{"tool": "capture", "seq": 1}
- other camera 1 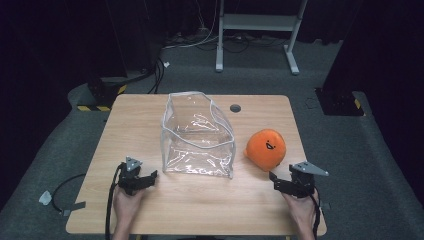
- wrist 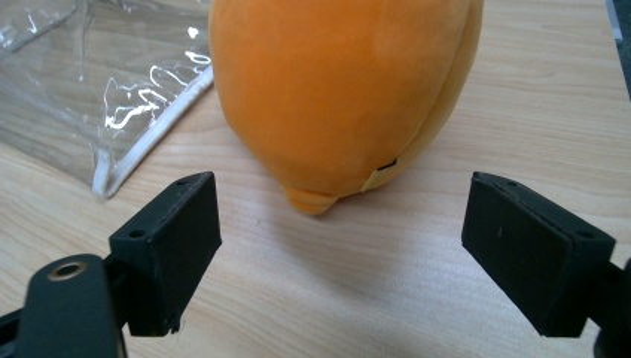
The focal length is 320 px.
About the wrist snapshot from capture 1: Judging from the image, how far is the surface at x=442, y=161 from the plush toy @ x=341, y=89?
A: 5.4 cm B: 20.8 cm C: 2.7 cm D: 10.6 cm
D

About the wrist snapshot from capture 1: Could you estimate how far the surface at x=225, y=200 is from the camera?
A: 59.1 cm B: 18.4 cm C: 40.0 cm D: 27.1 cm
B

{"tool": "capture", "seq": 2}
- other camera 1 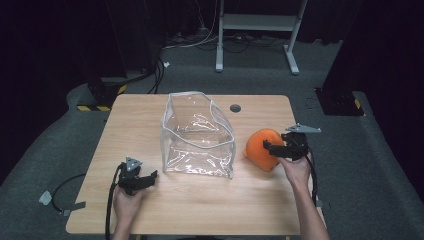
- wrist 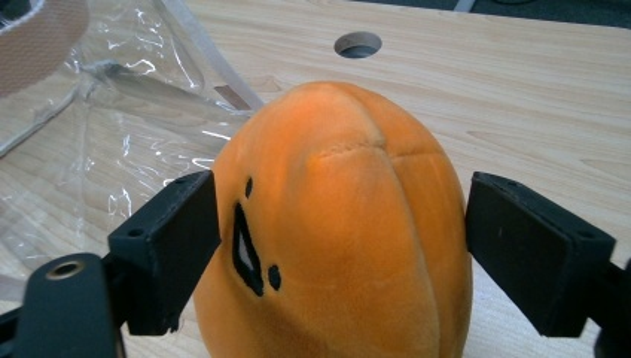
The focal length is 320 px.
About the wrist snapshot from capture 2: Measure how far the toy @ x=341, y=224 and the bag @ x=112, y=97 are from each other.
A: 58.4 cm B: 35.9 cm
B

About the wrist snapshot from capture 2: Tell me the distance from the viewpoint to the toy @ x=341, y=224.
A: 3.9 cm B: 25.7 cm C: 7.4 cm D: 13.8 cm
C

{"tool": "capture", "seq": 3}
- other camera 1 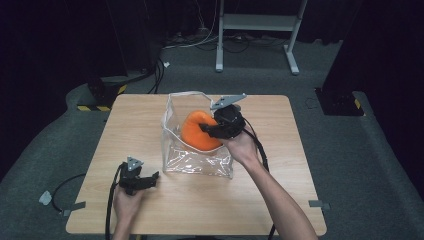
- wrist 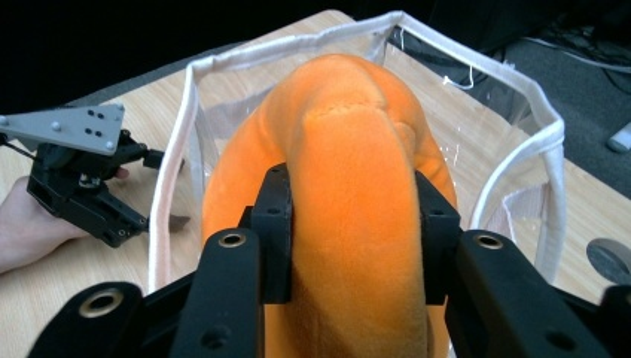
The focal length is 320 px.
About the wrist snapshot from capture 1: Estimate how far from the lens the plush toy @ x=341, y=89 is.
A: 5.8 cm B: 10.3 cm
B

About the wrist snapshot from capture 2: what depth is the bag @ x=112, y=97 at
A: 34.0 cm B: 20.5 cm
A

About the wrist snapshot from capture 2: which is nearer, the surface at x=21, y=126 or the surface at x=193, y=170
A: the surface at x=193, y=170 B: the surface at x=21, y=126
A

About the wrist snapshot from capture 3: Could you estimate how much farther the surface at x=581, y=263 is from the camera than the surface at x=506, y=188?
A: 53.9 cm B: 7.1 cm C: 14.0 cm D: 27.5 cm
C

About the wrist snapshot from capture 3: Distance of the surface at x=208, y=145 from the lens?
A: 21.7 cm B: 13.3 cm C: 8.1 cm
A

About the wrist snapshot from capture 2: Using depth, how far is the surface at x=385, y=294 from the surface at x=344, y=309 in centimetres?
1.0 cm

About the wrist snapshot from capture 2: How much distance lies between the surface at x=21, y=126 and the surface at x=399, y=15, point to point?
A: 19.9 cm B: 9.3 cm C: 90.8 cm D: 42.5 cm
D

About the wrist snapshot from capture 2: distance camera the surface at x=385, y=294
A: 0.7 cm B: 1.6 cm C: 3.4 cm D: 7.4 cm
D

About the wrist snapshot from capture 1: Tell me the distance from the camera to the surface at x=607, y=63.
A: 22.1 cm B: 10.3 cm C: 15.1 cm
A

